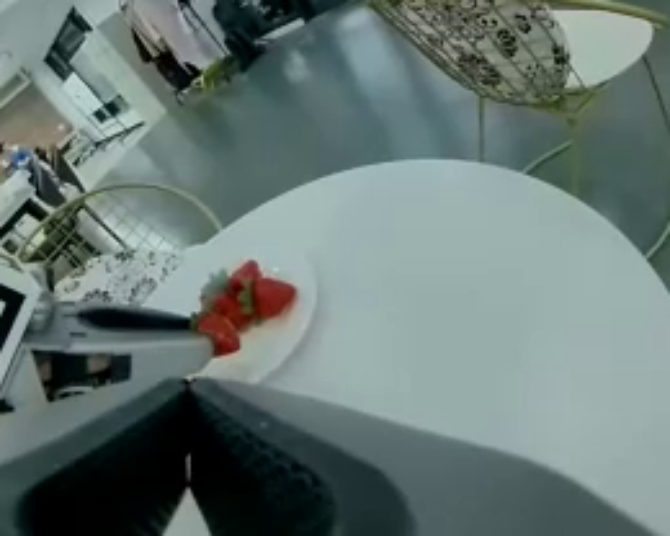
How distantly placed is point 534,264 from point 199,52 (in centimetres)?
440.0

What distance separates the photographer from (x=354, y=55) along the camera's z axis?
2.685 metres

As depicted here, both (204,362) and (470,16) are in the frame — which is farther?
(470,16)

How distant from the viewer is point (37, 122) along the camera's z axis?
4.040 m

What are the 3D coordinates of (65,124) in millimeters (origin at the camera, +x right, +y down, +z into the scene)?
(-3747, -2002, 4364)

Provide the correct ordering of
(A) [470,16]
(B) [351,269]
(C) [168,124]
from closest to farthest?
(B) [351,269]
(A) [470,16]
(C) [168,124]

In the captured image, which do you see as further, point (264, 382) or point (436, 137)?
point (436, 137)

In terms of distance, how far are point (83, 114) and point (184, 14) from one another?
2.351 m

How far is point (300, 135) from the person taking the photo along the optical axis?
236.1cm

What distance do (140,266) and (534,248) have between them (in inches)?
30.67

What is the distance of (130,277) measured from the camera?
79.0 centimetres

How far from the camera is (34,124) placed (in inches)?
158.37

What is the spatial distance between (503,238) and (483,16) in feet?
1.318

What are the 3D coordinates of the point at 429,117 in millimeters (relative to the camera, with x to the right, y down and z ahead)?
(483, -708, 1875)

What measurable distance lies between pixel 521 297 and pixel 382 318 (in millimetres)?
93

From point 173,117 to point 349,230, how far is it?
4473 millimetres

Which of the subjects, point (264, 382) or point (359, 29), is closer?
point (264, 382)

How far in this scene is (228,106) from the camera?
335.7cm

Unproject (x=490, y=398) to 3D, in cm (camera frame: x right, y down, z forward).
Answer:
(8.8, 7.2, 22.6)

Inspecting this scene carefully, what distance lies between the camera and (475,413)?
0.224 m

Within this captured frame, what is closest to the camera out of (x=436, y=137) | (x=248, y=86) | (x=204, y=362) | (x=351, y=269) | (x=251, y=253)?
(x=204, y=362)

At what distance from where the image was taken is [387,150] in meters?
1.887

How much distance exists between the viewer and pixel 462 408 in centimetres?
22.9
